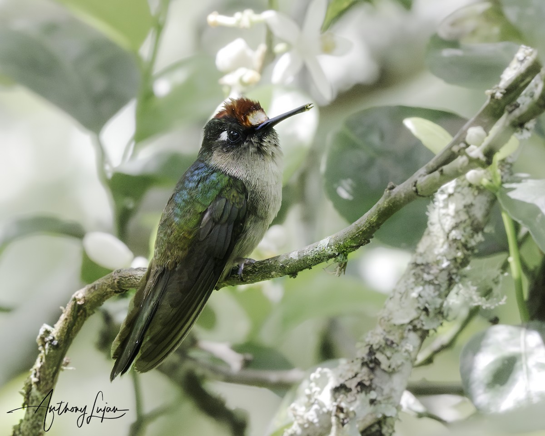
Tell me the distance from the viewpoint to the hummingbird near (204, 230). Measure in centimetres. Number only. 23.6
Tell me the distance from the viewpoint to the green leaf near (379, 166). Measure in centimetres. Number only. 26.0
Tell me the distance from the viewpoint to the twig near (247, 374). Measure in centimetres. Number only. 28.6
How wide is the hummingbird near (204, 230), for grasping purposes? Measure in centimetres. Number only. 2.9
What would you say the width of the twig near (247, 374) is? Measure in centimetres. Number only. 0.5
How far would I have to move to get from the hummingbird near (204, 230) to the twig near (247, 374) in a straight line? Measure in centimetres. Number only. 7.3
